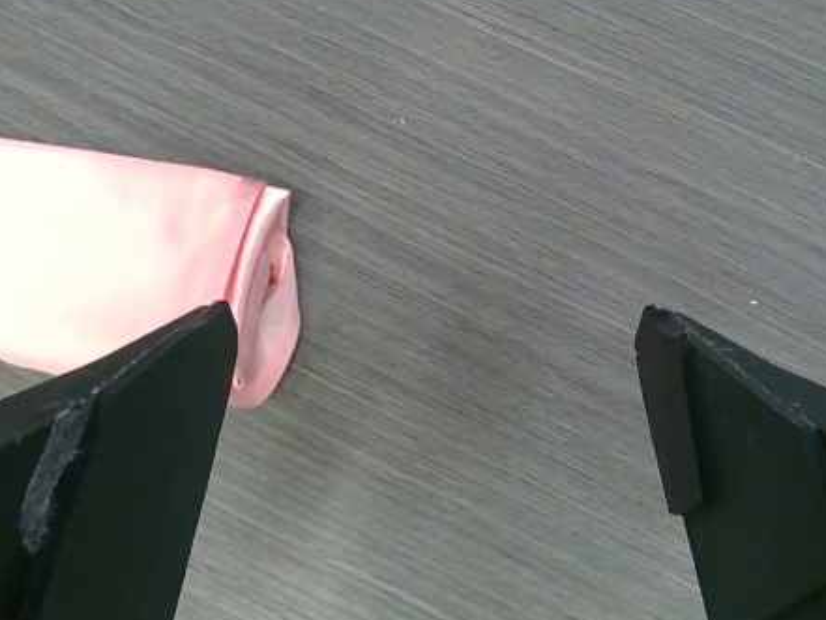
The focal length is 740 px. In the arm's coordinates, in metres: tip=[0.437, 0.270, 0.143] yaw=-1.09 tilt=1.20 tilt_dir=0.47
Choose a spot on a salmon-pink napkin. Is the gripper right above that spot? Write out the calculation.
Salmon-pink napkin: pixel (12, 251)
Spot straight below the gripper: (427, 401)
Error right in the picture ≈ -0.145 m
Error up in the picture ≈ 0.045 m
Picture right, in the arm's axes = (cos(yaw), sin(yaw)) = (cos(-1.09), sin(-1.09)) = (0.462, -0.887)
Picture up, in the arm's axes = (-sin(yaw), cos(yaw)) = (0.887, 0.462)
Move = error right × picture right + error up × picture up = -0.145 × (0.462, -0.887) + 0.045 × (0.887, 0.462) = (-0.027, 0.149) m
Goal = tip + move = (0.437, 0.270) + (-0.027, 0.149) = (0.410, 0.419) m
Distance to move = √((-0.027)² + 0.149²) = 0.151 m
Lined up (within 0.02 m)? 0.151 ≥ 0.02, so no
